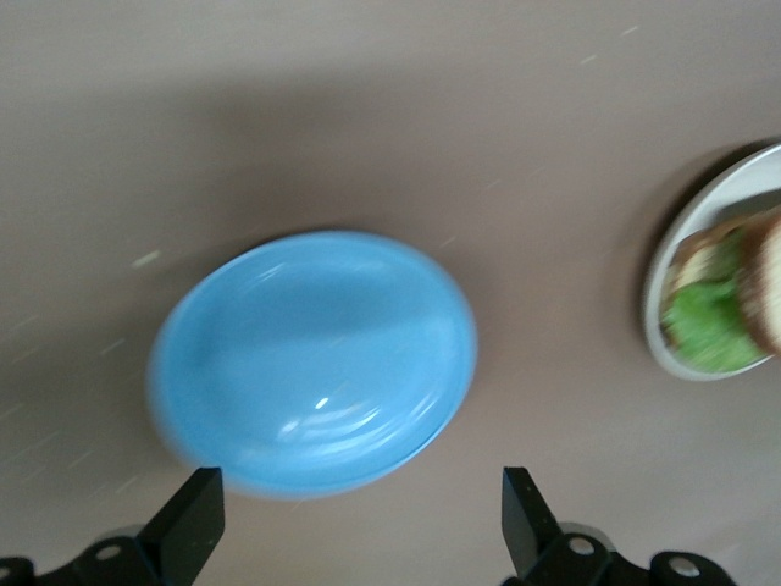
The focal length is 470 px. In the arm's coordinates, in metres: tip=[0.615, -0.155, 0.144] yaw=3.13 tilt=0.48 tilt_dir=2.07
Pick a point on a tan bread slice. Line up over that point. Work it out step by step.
Tan bread slice: pixel (760, 250)
Going straight down, the gripper lands at: (315, 285)
Error right in the picture ≈ 0.317 m
Error up in the picture ≈ -0.006 m (measured parallel to the ground, though from here the point appears above the landing spot)
Picture right, in the arm's axes = (cos(yaw), sin(yaw)) = (cos(3.13), sin(3.13)) = (-1.000, 0.012)
Picture up, in the arm's axes = (-sin(yaw), cos(yaw)) = (-0.012, -1.000)
Move = error right × picture right + error up × picture up = 0.317 × (-1.000, 0.012) + (-0.006) × (-0.012, -1.000) = (-0.317, 0.010) m
Target = tip + move = (0.615, -0.155) + (-0.317, 0.010) = (0.298, -0.145) m
Length of the move = √((-0.317)² + 0.010²) = 0.317 m
Lined up to begin with (within 0.02 m)? 0.317 ≥ 0.02, so no
